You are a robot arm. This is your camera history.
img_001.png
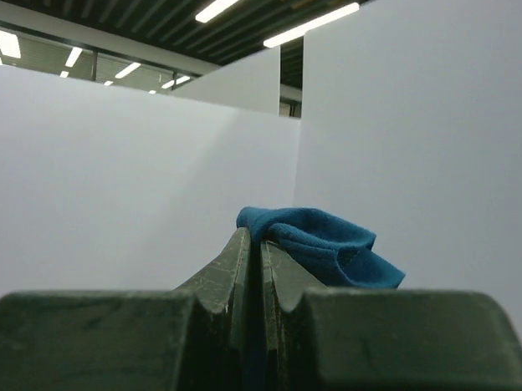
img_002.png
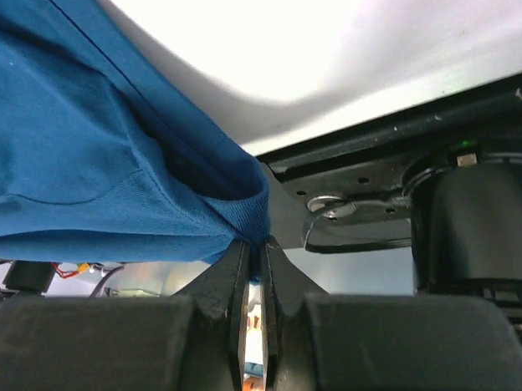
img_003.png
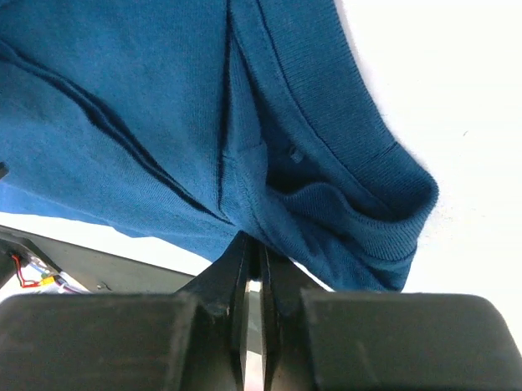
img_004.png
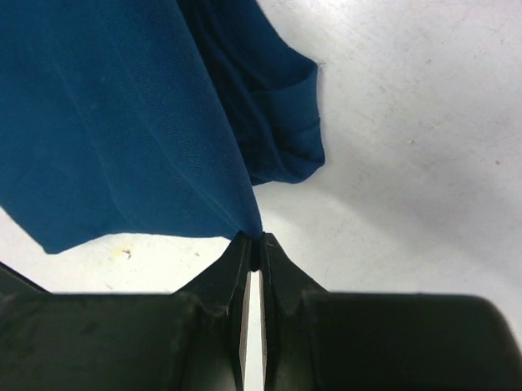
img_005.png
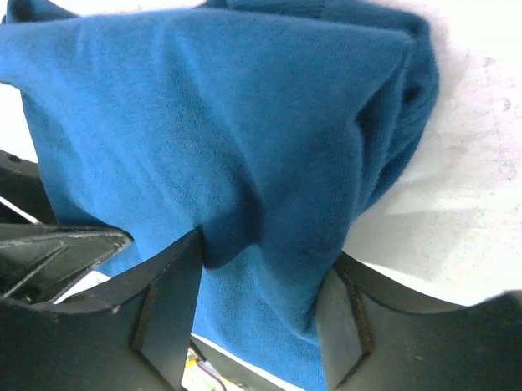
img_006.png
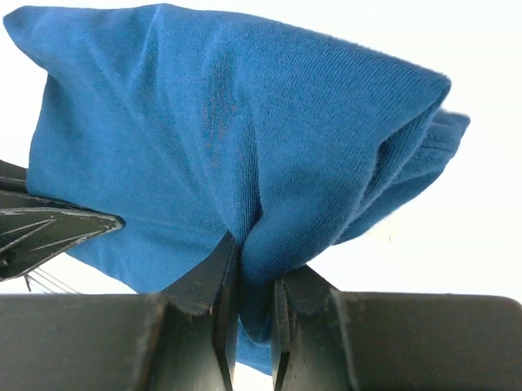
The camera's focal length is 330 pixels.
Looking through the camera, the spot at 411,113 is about 7.7 centimetres away.
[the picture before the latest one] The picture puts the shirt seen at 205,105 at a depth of 10.2 centimetres.
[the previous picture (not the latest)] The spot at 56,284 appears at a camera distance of 20.5 centimetres.
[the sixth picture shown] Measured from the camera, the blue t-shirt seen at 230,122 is 10.9 centimetres away.
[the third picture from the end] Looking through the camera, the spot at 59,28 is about 15.2 centimetres away.
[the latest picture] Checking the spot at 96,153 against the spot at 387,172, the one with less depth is the spot at 387,172.
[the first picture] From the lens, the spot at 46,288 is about 70.2 centimetres away.
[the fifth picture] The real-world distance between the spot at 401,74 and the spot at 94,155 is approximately 13.9 centimetres.
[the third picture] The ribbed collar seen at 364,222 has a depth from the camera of 10.4 centimetres.
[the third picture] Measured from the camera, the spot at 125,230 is 18.8 centimetres away.
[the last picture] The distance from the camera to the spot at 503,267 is 22.5 centimetres.
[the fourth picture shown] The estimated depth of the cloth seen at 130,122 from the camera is 16.7 centimetres.
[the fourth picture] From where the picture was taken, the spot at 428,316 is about 3.2 centimetres away.
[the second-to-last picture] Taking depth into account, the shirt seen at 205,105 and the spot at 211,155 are 1.8 centimetres apart.
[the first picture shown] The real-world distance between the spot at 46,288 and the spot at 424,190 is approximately 82.7 centimetres.
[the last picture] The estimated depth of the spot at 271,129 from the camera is 9.3 centimetres.
